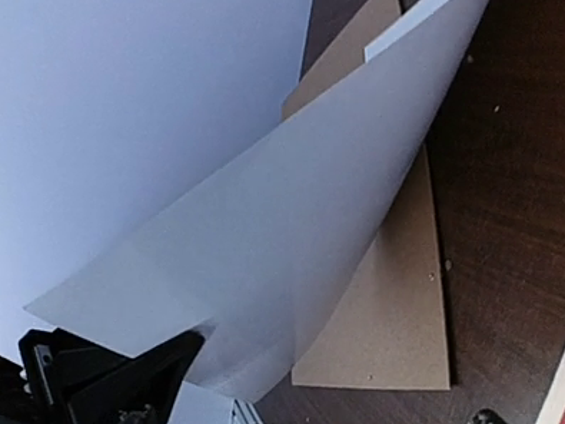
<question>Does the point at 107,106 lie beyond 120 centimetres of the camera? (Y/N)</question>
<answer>N.</answer>
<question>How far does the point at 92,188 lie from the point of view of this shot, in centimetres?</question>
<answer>Approximately 66.3 centimetres.</answer>
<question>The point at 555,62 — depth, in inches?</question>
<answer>Approximately 10.7 inches.</answer>
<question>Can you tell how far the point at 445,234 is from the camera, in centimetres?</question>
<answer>Approximately 36.9 centimetres.</answer>
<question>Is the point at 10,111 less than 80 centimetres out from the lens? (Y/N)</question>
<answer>Y.</answer>
